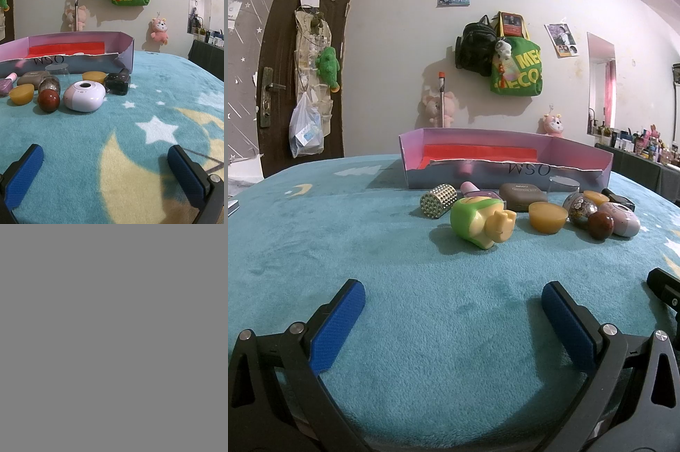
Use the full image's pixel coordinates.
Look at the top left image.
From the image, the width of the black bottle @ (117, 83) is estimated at 4 centimeters.
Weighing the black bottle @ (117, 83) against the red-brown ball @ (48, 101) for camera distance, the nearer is the red-brown ball.
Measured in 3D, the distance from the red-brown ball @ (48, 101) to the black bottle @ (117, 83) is 9 centimeters.
